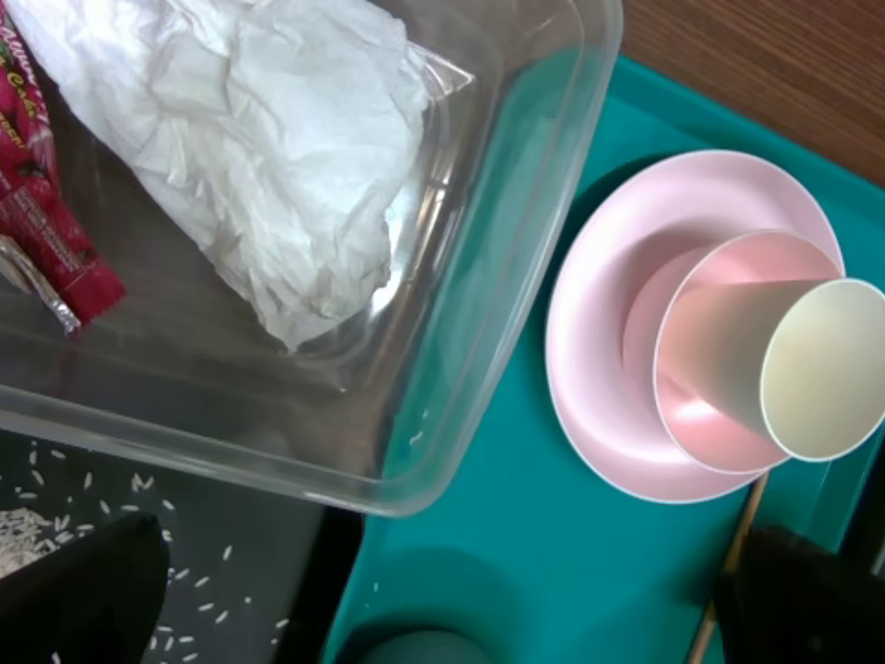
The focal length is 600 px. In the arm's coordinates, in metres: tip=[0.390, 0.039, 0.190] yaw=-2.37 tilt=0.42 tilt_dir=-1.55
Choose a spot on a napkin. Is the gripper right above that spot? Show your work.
Napkin: at (262, 150)
Where the gripper would land: (333, 345)
Offset right in the image ~ -0.028 m
Offset up in the image ~ 0.082 m
Image right, in the arm's axes = (cos(yaw), sin(yaw)) = (cos(-2.37), sin(-2.37)) = (-0.717, -0.697)
Image up, in the arm's axes = (-sin(yaw), cos(yaw)) = (0.697, -0.717)
Move = offset right * image right + offset up * image up = -0.028 * (-0.717, -0.697) + 0.082 * (0.697, -0.717) = (0.077, -0.039) m
New position = tip + move = (0.390, 0.039) + (0.077, -0.039) = (0.467, 0.000) m
Distance to move = sqrt(0.077**2 + (-0.039)**2) = 0.086 m
Lined up (within 0.02 m)? 0.086 >= 0.02, so no
